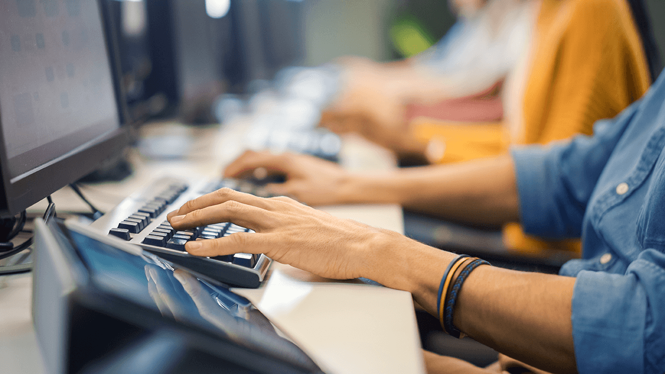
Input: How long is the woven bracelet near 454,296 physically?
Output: Approx. 2.9 in
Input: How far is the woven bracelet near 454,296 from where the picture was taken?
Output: Approx. 20.1 in
